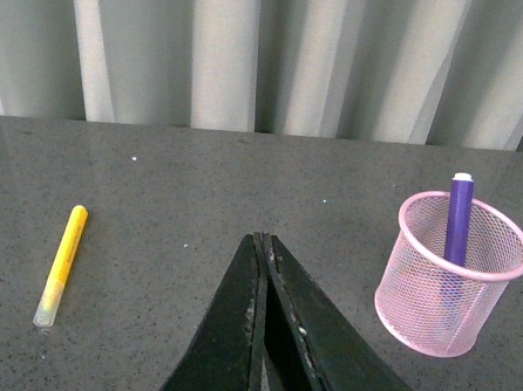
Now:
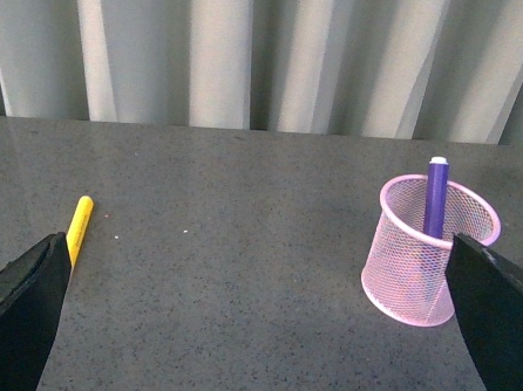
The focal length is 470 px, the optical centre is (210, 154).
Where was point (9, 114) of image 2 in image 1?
[1, 112]
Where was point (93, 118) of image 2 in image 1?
[89, 118]
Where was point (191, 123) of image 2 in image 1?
[193, 124]
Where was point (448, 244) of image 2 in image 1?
[474, 273]
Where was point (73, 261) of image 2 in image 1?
[63, 280]
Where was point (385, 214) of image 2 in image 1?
[403, 235]
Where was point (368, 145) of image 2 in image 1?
[380, 151]
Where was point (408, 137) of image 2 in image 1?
[423, 140]
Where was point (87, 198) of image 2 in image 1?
[80, 208]
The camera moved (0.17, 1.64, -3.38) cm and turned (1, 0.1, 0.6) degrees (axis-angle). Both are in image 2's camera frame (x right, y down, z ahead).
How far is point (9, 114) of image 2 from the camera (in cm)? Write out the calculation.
In image 1: (1, 112)
Lens distortion: small
Corrected for the turn = (1, 112) rotated by (-1, -0.1, -0.6) degrees = (0, 122)
Parallax in x = 0 - 9 = -9 px, too small to triangulate
Estimated depth ~ 67.9 cm
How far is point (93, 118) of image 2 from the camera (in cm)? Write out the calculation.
In image 1: (89, 118)
Lens distortion: small
Corrected for the turn = (89, 118) rotated by (-1, -0.1, -0.6) degrees = (88, 127)
Parallax in y = 127 - 118 = 9 px, too small to triangulate
Estimated depth ~ 68.4 cm
